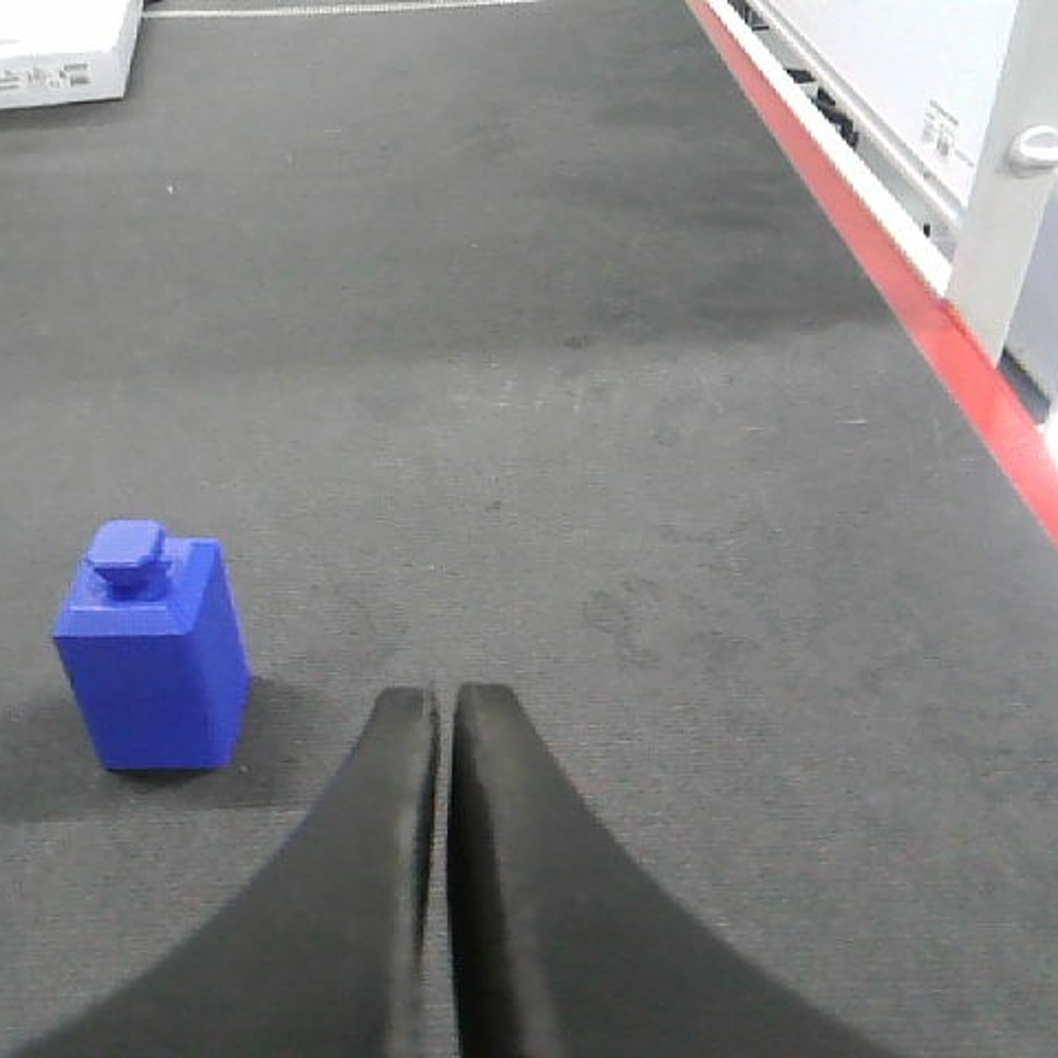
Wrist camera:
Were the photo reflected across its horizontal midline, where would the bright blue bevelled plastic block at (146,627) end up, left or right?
Left

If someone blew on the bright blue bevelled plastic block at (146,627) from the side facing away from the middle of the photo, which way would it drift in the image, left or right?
Right

